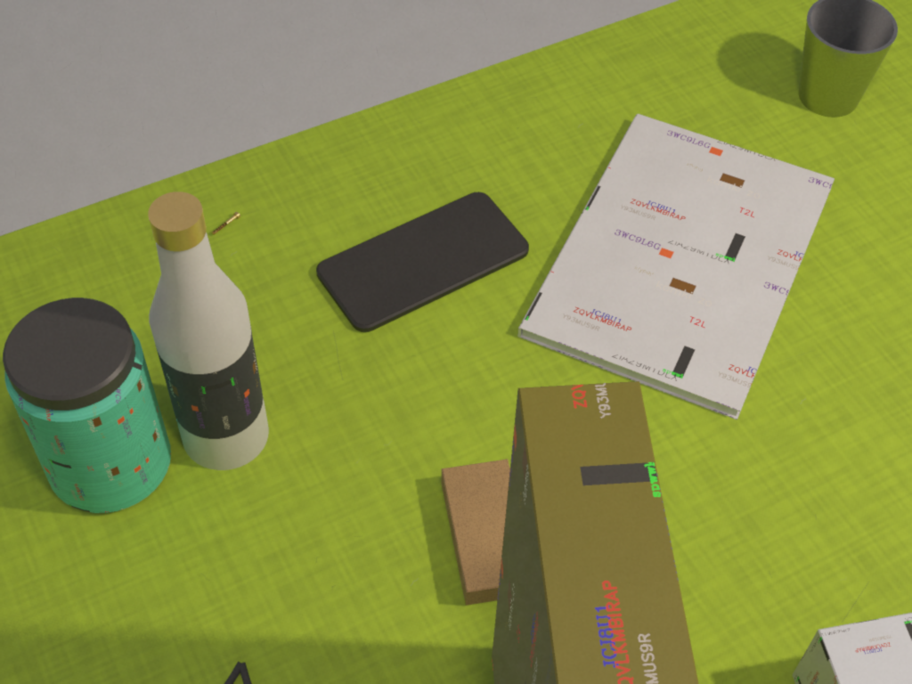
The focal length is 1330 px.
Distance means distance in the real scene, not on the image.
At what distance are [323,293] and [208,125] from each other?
4.493ft

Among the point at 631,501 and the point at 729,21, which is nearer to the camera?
the point at 631,501

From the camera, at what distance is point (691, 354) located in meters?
0.965

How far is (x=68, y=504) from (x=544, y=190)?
443 millimetres

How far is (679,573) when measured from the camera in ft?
2.866

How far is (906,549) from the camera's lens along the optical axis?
88.7cm

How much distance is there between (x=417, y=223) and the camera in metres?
1.039

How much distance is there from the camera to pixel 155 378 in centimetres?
95.8

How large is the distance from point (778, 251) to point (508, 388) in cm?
24.3

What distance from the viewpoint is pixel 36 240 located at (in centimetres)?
103.2

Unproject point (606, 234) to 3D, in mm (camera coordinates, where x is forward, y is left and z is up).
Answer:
(1031, -117, 83)

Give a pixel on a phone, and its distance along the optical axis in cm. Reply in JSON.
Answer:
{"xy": [421, 261], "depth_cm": 101.6}

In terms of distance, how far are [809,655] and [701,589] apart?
3.56 inches

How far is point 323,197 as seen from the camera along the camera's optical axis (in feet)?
3.493

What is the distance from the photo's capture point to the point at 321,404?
37.28 inches

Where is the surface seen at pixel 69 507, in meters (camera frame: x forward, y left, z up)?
(0.895, 0.260, -0.111)

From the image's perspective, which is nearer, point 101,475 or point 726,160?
point 101,475

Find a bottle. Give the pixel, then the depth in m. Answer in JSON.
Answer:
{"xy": [204, 341], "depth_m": 0.799}

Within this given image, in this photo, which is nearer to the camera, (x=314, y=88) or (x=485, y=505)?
(x=485, y=505)
